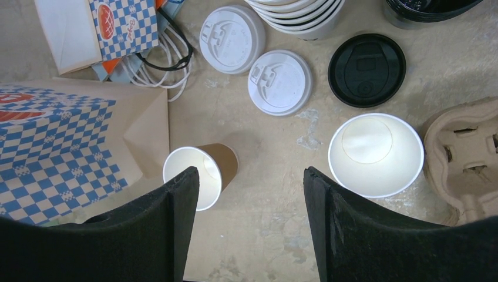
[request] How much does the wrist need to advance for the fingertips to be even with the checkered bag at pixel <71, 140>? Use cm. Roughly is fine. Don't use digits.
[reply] Twelve centimetres
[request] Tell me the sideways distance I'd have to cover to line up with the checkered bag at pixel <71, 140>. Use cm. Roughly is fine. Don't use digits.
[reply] Twenty-two centimetres to the left
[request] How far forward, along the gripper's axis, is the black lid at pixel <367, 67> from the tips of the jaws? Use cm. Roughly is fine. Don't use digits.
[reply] Eighteen centimetres
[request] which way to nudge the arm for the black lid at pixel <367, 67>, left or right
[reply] Right
